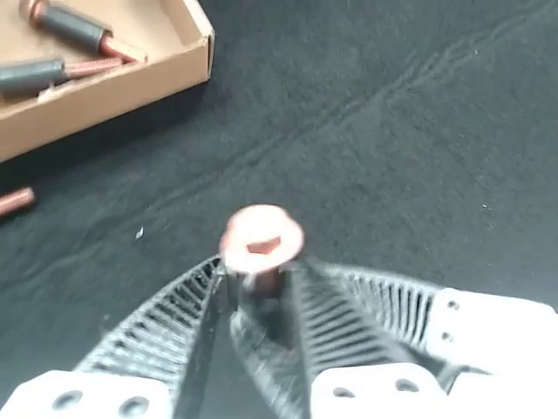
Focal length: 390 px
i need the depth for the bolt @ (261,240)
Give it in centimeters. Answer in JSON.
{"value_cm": 10.8}

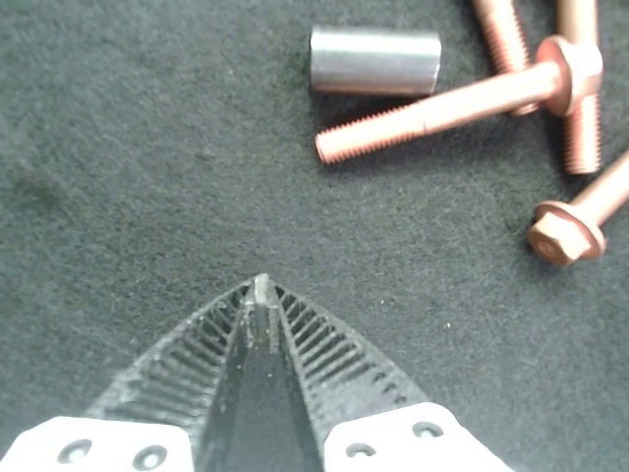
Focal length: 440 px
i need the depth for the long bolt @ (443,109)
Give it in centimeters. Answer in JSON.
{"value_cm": 11.7}

